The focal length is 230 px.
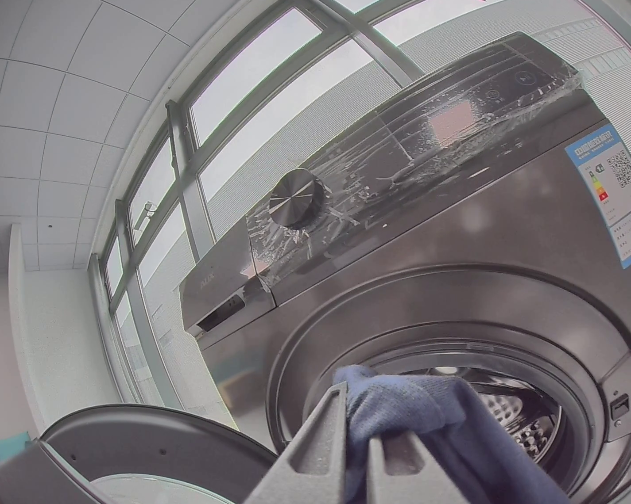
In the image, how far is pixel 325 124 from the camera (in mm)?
1117

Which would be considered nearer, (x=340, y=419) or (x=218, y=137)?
(x=340, y=419)

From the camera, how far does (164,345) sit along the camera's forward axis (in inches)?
79.08

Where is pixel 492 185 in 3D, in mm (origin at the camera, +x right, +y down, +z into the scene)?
(131, -53, 139)

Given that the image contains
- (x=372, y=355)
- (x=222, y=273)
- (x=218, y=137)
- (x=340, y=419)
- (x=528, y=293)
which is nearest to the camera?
(x=340, y=419)

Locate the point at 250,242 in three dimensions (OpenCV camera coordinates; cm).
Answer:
(-7.5, -1.1, 26.5)

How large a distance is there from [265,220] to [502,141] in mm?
238

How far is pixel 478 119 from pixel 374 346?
217 mm

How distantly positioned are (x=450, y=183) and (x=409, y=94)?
0.315ft

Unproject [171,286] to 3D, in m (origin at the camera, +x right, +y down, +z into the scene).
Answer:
(-1.251, 0.278, 1.844)

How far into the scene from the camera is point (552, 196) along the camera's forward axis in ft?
0.37

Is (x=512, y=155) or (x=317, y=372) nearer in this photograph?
(x=512, y=155)

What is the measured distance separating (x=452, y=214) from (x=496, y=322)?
0.10 metres

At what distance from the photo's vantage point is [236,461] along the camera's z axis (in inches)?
8.32

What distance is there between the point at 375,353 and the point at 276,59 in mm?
1808

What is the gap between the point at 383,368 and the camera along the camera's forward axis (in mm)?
191

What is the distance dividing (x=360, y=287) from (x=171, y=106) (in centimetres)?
254.6

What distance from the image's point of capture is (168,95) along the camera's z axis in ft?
5.70

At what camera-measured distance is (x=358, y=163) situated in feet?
0.64

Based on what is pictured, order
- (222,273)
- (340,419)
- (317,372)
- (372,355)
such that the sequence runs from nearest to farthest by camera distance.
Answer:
(340,419), (372,355), (317,372), (222,273)

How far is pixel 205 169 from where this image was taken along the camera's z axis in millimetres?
1634

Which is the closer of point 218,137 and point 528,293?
point 528,293

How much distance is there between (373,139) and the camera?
19.0 cm
